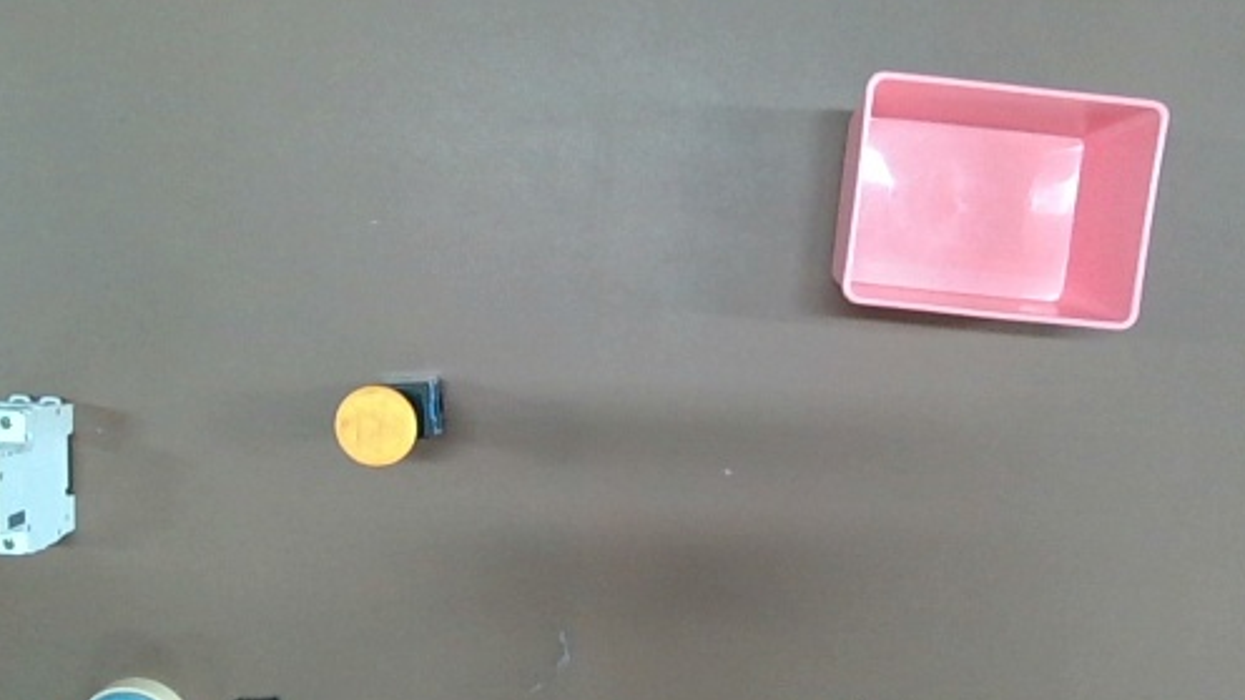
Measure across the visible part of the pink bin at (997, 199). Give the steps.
True size ≈ 15.1 cm
Edge pixels: (844, 185), (1151, 218)
Size in pixels = √((1151 - 844)² + (218 - 185)²) = 309 px
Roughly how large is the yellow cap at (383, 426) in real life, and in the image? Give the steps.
True size ≈ 3.8 cm
Edge pixels: (335, 426), (415, 426)
Size in pixels = 415 - 335 = 80 px
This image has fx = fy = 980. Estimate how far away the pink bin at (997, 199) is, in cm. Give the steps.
Depth = focal length × true size / size in pixels = 980 × 15.1 / 309 = 47.9 cm
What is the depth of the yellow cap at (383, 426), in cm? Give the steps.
Depth = focal length × true size / size in pixels = 980 × 3.8 / 80 = 46.5 cm
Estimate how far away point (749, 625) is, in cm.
55.7
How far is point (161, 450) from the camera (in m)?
0.541
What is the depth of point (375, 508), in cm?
54.7
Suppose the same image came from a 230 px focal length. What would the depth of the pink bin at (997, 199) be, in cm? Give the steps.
Depth = focal length × true size / size in pixels = 230 × 15.1 / 309 = 11.2 cm
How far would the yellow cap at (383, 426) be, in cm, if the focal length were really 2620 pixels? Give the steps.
Depth = focal length × true size / size in pixels = 2620 × 3.8 / 80 = 124.5 cm
